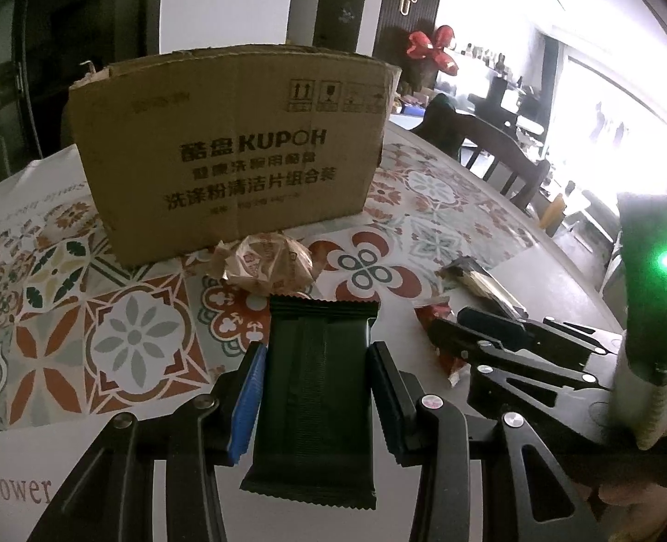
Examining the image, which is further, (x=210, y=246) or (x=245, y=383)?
(x=210, y=246)

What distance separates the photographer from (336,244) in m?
0.244

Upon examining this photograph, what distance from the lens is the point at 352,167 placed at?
22.8 centimetres

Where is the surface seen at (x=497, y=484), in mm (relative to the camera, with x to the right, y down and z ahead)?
(45, 56, 50)

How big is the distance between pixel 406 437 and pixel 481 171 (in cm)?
71.8

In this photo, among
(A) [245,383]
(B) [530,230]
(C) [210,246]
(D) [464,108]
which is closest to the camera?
(A) [245,383]

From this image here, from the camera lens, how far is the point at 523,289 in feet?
0.822

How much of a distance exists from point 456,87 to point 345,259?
335.6cm

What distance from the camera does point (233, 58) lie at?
11.9 centimetres

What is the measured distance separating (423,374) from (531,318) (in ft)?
0.479

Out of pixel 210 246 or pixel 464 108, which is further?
pixel 464 108

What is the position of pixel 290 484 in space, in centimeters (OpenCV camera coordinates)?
(-1.4, 7.4, 7.8)

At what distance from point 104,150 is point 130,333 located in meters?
0.120

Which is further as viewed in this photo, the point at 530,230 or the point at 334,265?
the point at 530,230

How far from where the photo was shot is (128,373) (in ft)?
0.439

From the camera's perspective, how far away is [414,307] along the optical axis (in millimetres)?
209

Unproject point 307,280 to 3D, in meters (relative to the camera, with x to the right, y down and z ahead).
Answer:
(-0.016, 0.006, 0.175)

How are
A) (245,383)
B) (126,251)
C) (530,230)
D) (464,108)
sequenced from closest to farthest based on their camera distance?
(245,383) < (126,251) < (530,230) < (464,108)

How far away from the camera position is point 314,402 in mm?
102

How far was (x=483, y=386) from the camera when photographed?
9.3cm

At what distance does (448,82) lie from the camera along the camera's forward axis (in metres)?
2.401

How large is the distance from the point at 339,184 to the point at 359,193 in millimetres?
29

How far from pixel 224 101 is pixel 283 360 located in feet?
0.480
